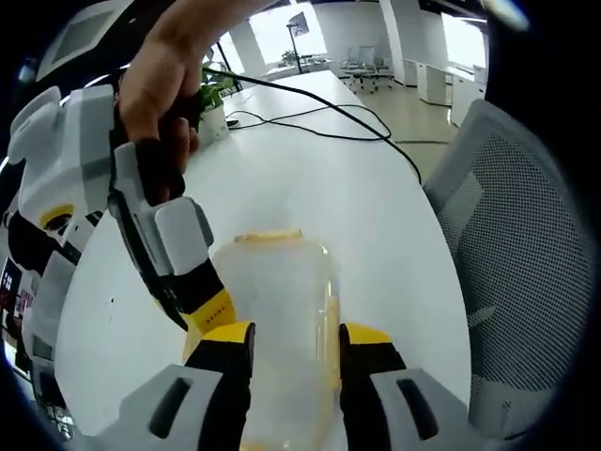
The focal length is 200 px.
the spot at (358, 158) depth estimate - 33.2 cm.
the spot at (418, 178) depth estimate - 28.0 cm.
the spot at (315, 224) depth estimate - 25.9 cm.
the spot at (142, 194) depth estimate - 6.3 cm.
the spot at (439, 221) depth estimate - 24.6 cm.
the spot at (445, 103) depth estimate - 217.7 cm.
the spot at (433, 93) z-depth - 212.7 cm.
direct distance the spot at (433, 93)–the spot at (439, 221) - 362.4 cm.
